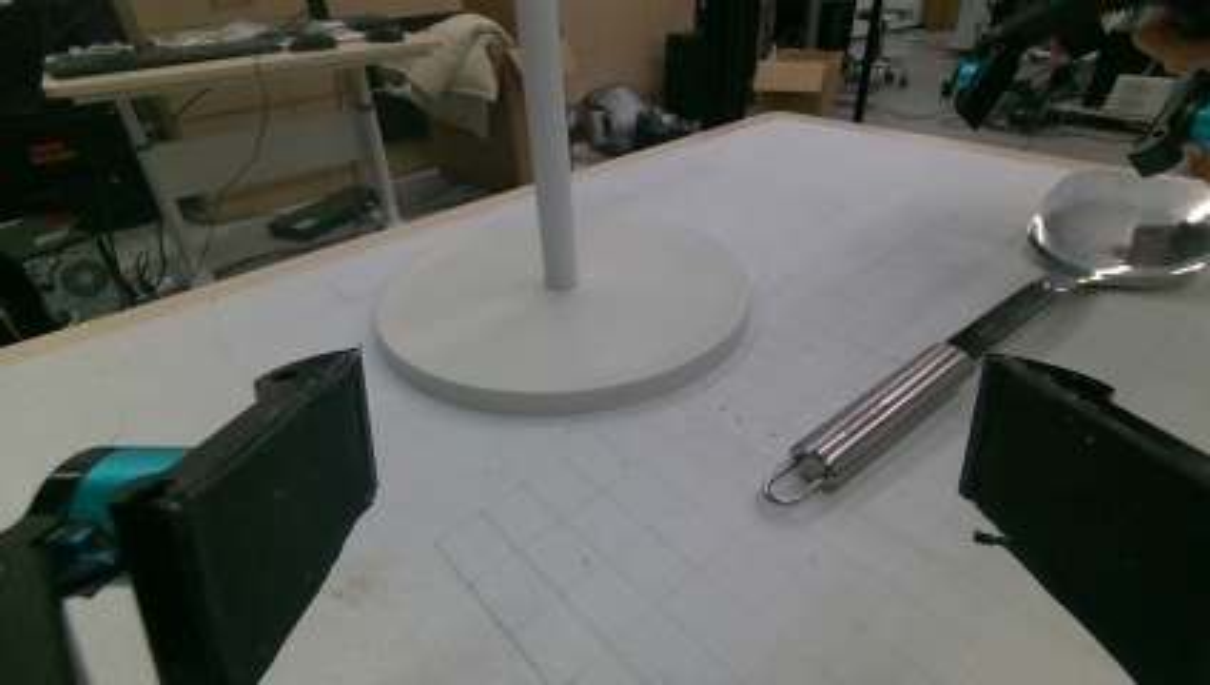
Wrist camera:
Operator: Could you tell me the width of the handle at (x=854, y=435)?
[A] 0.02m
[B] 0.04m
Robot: [A] 0.02m
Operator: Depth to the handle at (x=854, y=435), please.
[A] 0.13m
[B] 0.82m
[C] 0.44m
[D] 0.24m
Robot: [D] 0.24m
